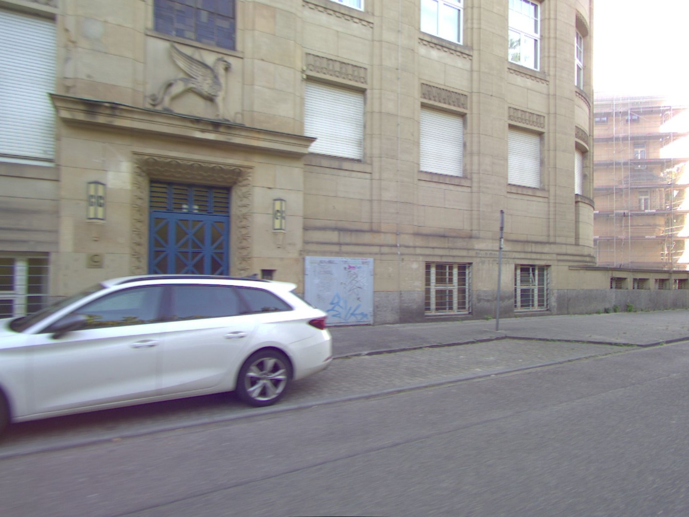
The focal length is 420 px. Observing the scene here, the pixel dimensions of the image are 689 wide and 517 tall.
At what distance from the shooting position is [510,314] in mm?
12690

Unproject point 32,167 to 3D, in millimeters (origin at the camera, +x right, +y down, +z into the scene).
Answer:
(-5474, -1527, 7412)

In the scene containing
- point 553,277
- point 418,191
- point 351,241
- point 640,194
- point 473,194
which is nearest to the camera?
point 351,241

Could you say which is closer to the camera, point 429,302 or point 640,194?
point 429,302

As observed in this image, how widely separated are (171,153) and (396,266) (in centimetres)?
577

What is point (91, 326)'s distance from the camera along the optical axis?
3983mm

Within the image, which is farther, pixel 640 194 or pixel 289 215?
pixel 640 194

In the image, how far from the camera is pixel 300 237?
9.62m

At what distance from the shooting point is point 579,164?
1609 centimetres

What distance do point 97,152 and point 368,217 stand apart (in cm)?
598

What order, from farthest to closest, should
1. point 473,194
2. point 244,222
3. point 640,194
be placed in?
point 640,194 > point 473,194 > point 244,222

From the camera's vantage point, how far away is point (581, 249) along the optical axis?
14802 mm

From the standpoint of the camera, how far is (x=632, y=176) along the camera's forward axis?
34506 mm

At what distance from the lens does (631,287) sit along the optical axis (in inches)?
622

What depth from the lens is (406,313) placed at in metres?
10.9

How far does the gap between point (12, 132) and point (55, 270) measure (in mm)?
2509

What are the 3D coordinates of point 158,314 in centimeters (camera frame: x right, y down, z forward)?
(-185, 53, 420)

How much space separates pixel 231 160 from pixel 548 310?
10.7 m

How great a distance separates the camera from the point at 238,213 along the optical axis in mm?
9110

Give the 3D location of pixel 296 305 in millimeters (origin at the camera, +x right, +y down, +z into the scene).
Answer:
(-603, 558, 5267)

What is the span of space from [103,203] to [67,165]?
0.82 m

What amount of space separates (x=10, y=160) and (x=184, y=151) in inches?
112

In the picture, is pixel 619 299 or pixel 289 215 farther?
pixel 619 299
